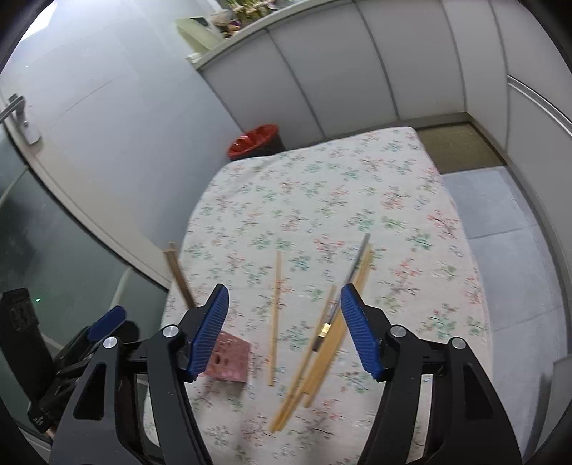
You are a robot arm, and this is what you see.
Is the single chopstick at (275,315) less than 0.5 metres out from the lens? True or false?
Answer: true
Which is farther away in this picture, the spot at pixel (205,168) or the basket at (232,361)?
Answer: The spot at pixel (205,168), it's more distant.
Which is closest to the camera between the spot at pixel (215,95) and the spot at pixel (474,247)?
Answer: Closer: the spot at pixel (474,247)
